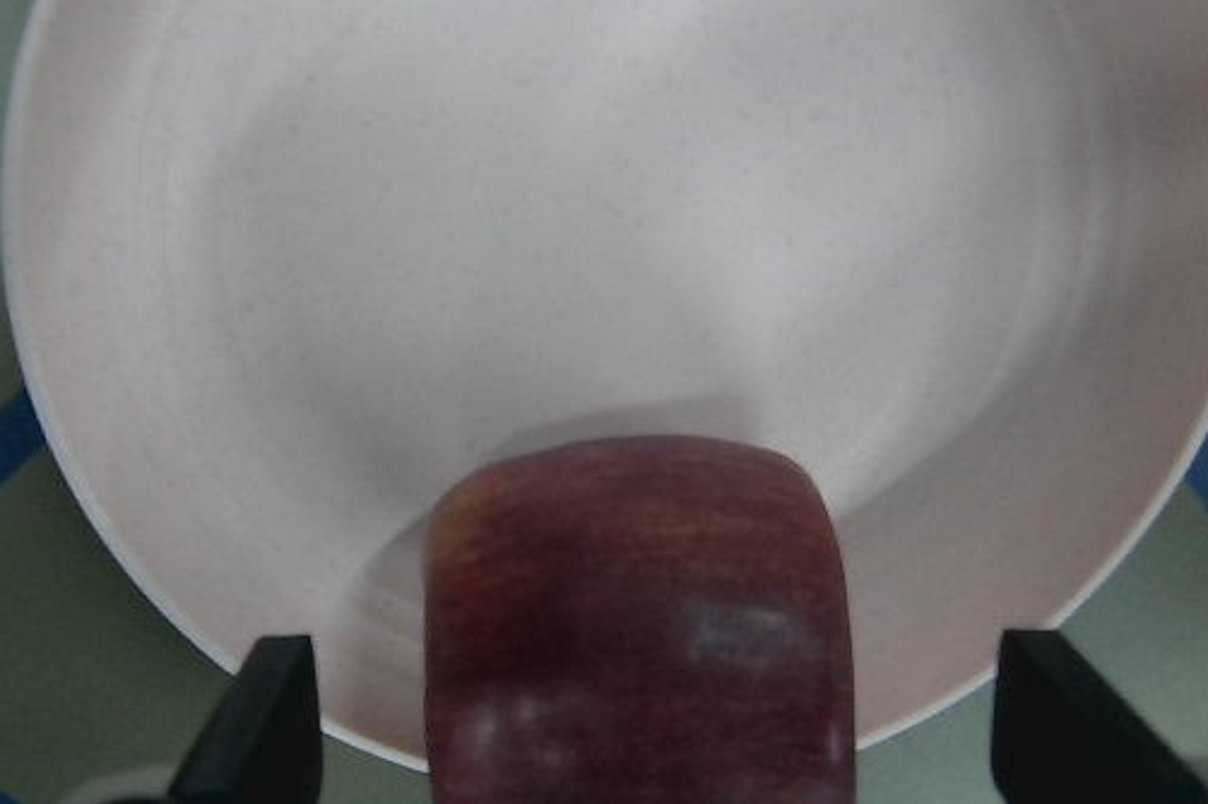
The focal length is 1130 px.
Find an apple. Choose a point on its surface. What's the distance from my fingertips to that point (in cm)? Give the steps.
Where the fingertips would meet: at (651, 669), depth ~ 15.9 cm
Apple: at (636, 701), depth ~ 15.1 cm
Ahead = object depth - fingertip depth = 15.1 - 15.9 = -0.8 cm
Right of the fingertips ~ -0.3 cm
Down from the fingertips ~ 0.2 cm
Total distance = sqrt(ahead**2 + right**2 + down**2) = sqrt((-0.8)**2 + (-0.3)**2 + 0.2**2) = 0.9 cm
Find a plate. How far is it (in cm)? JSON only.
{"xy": [624, 184], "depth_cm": 19.5}
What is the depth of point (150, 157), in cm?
18.1
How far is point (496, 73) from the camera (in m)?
0.186
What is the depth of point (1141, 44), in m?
0.179
